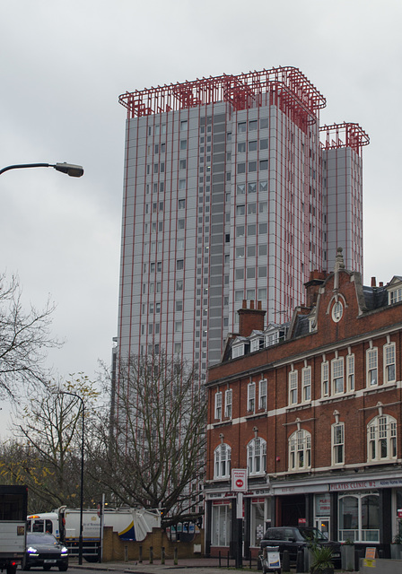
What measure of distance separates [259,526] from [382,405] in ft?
42.6

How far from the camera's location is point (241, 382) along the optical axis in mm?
51375

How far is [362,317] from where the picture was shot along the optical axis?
133ft

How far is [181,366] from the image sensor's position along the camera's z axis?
220ft

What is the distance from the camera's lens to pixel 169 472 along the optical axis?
198 feet

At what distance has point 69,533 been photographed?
160 feet

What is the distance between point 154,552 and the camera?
5131 cm

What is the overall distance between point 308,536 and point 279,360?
12.3 m

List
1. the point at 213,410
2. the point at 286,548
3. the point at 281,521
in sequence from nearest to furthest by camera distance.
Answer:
the point at 286,548 → the point at 281,521 → the point at 213,410

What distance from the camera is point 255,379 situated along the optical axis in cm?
4988

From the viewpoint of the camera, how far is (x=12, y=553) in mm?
30219

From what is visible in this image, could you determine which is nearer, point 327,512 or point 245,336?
point 327,512

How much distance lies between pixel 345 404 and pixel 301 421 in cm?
401

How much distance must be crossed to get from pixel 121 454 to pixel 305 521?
2029cm

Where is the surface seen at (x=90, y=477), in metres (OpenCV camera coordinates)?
(-7.55, 12.99, 59.00)

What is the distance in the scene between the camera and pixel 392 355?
38.7 meters

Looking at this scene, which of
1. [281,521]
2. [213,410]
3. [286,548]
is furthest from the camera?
[213,410]

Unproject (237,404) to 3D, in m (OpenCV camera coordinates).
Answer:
(2.17, 7.04, 51.62)

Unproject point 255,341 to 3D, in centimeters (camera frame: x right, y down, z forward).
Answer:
(324, 324, 5169)

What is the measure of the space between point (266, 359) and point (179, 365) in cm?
1908

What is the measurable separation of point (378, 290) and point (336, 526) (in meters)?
11.5

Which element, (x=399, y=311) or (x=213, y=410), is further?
(x=213, y=410)

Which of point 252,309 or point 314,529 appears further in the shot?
point 252,309
